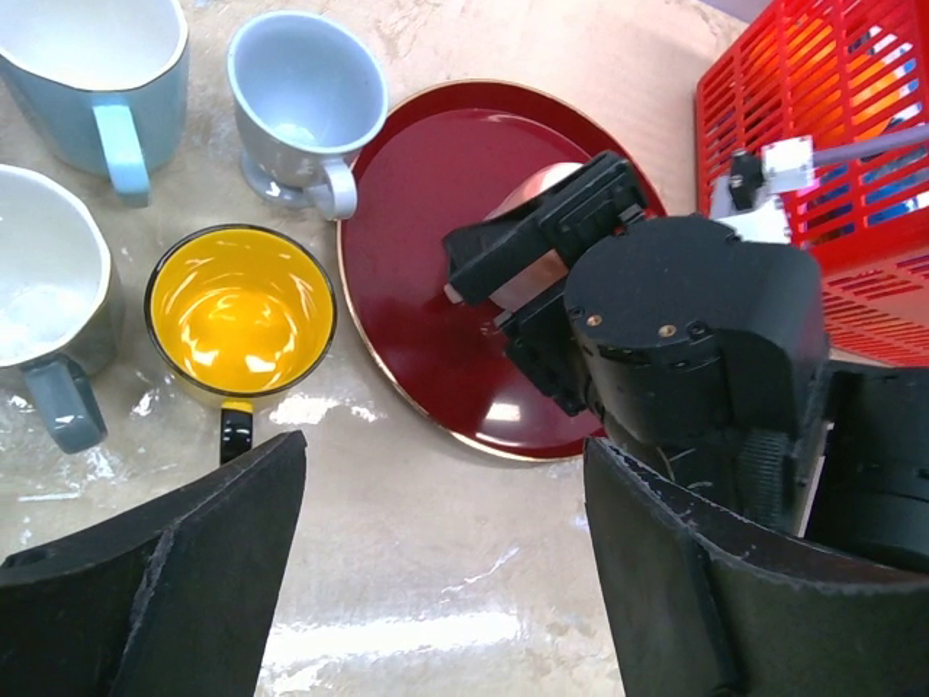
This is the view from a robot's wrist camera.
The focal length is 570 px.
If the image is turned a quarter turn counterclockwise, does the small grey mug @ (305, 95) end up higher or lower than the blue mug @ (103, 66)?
higher

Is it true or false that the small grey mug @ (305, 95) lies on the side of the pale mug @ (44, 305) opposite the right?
false

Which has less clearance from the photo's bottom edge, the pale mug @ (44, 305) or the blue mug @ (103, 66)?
the pale mug

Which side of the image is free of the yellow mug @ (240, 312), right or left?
right

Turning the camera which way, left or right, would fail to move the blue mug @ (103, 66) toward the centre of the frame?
right

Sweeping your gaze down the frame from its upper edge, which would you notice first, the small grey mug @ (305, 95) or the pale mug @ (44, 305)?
the small grey mug

